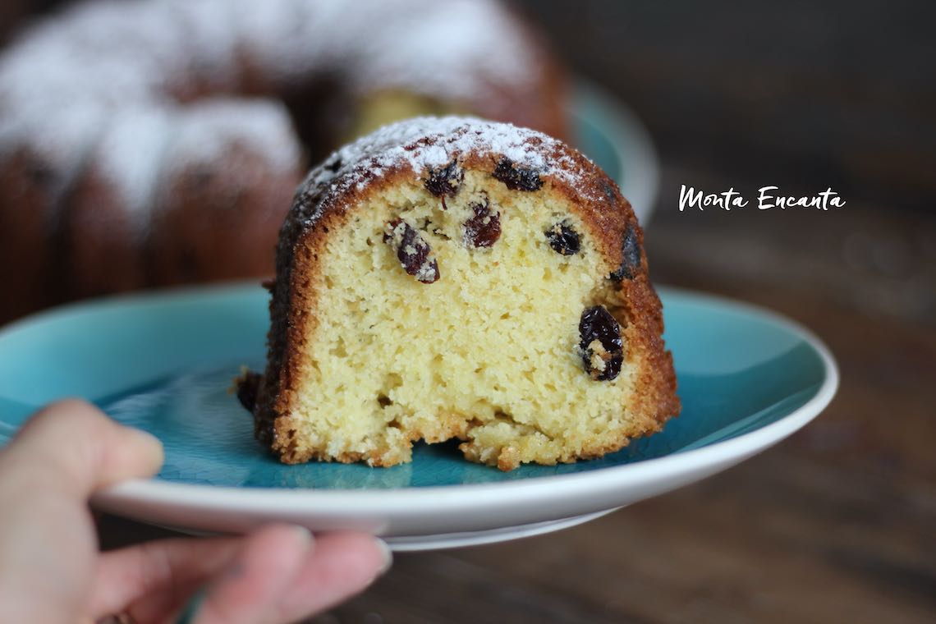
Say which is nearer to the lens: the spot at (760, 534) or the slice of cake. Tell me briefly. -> The slice of cake is nearer the lens.
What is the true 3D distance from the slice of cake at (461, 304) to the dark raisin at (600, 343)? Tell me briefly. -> The distance is about 1.2 inches.
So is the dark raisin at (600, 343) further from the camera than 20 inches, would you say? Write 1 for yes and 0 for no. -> 0
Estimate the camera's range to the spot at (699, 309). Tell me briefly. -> It's roughly 16.0 inches from the lens.
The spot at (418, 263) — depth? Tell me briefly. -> Depth: 12.5 inches.
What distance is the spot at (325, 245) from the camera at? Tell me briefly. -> Looks like 12.6 inches.
